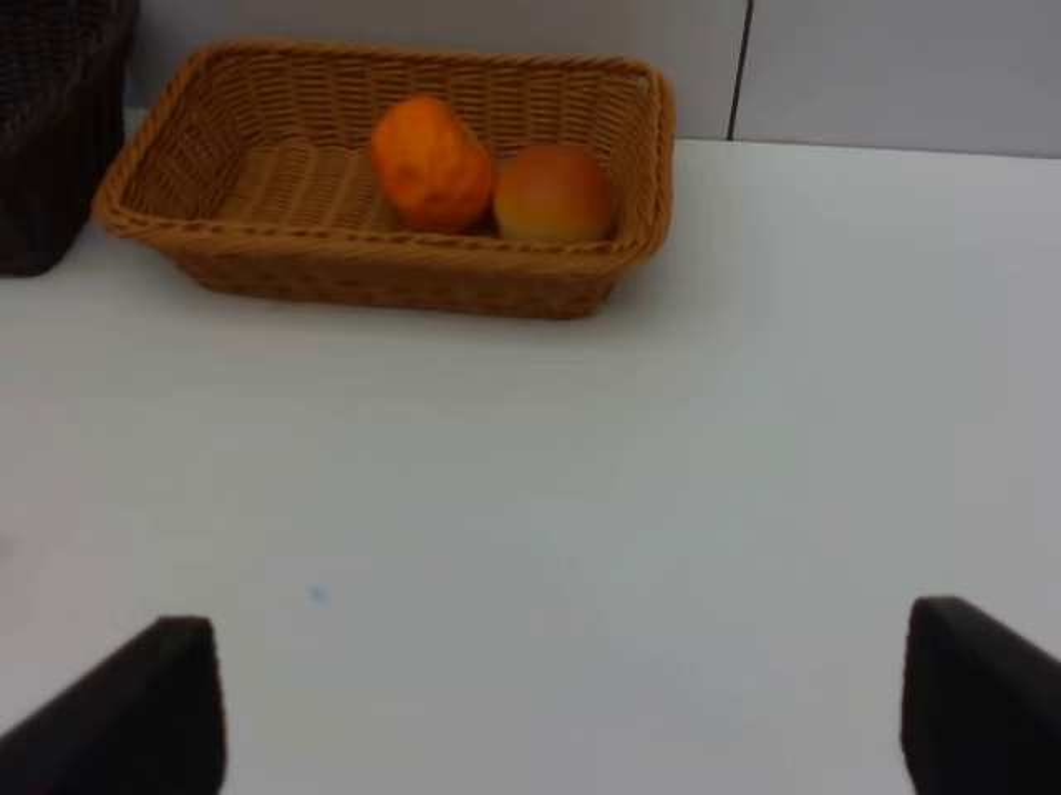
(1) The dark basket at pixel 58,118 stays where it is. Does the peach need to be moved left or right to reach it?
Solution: Left.
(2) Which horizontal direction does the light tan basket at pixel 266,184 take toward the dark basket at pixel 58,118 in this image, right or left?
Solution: Left.
